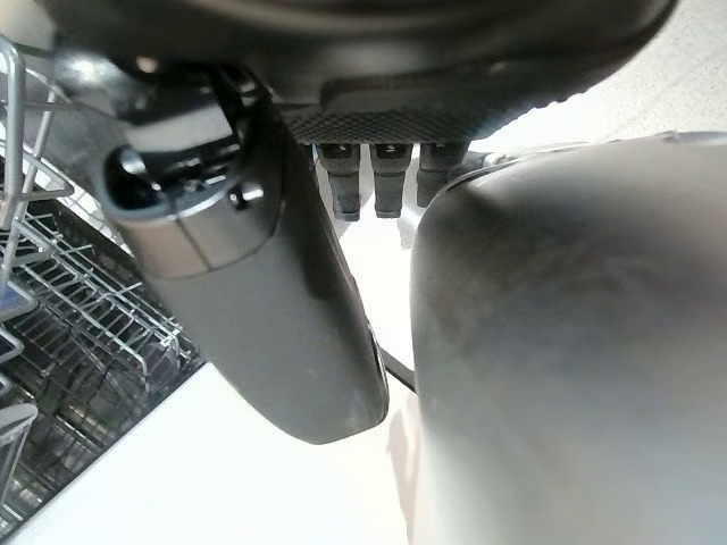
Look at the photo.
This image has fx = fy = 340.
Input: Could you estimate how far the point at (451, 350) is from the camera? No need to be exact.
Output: approx. 0.08 m
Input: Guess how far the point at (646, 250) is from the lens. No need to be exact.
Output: approx. 0.07 m
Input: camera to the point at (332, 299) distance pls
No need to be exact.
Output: approx. 0.07 m
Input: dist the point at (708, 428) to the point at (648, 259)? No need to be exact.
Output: approx. 0.03 m
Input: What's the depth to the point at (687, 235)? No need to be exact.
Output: approx. 0.06 m
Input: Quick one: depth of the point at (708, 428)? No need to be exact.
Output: approx. 0.04 m
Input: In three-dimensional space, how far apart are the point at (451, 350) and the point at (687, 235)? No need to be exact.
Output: approx. 0.05 m
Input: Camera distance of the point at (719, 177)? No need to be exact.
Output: approx. 0.08 m
